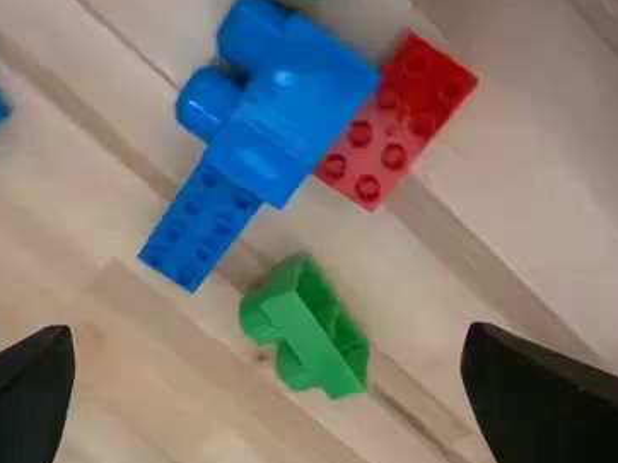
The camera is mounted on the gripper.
If the red brick at <398, 118> started tipping sideways toward the blue block at <256, 118>, which side of the red brick at <398, 118>, left or right as the camera sees it, would need a brace?
left
To start with the rightmost of the two items in the image, which should the arm pick up, the red brick at <398, 118> or the blue block at <256, 118>?
the red brick
